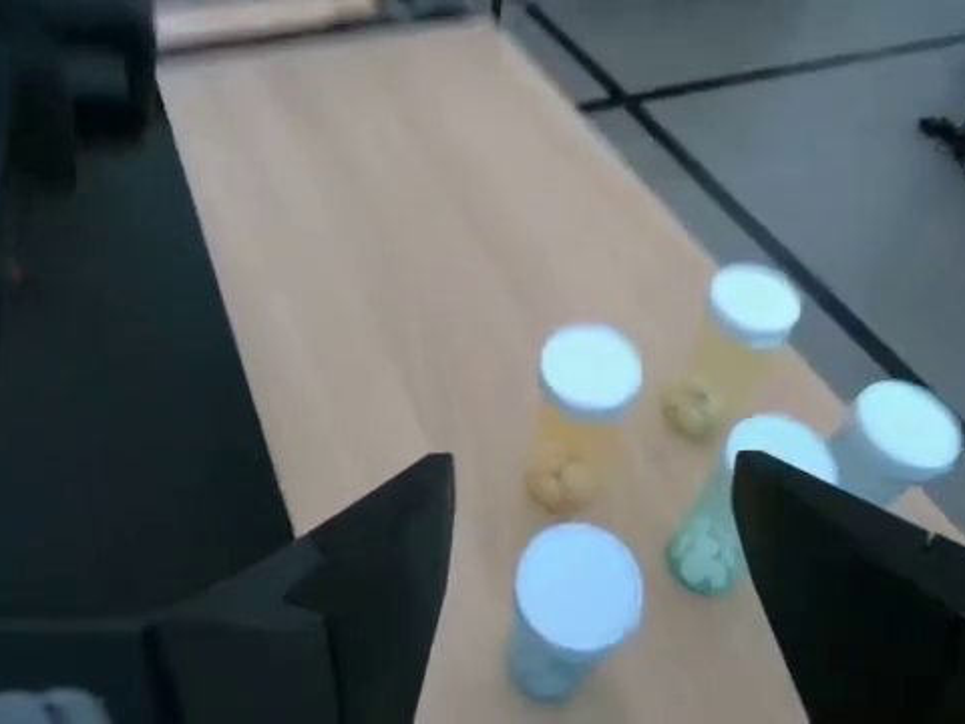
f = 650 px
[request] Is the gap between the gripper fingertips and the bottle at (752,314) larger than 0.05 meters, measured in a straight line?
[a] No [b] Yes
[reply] b
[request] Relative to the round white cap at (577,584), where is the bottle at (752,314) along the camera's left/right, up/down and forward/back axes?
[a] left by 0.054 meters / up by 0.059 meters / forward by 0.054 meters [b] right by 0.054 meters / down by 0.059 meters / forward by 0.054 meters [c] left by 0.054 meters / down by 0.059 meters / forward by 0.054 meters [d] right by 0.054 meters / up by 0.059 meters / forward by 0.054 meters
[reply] d
